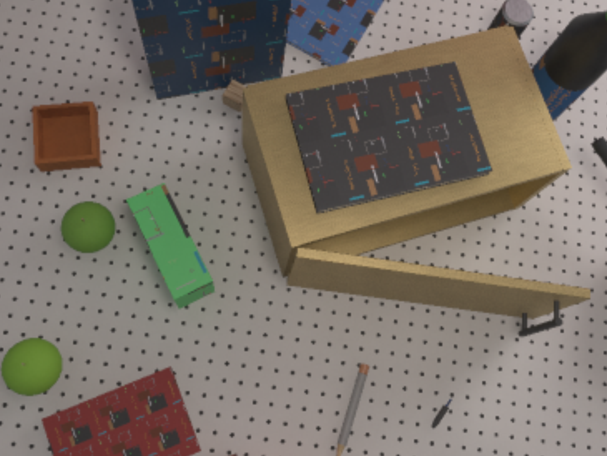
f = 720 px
The camera is separated from the tray located at <65, 137> by 1144 millimetres.
Looking at pixel <255, 112> and the book located at <335, 9>, what sits nearer the lens is pixel <255, 112>.
The distance from the camera to pixel <398, 240> comes out to 1136 millimetres.
The camera is separated from pixel <356, 267> by 932 millimetres.
The camera sees pixel <439, 20> at a depth of 1260 millimetres.
The depth of pixel <379, 290> is 1060 millimetres.
The image puts pixel <350, 277> at a depth of 996 millimetres.
The camera sees pixel <60, 74> at a depth of 1173 millimetres.
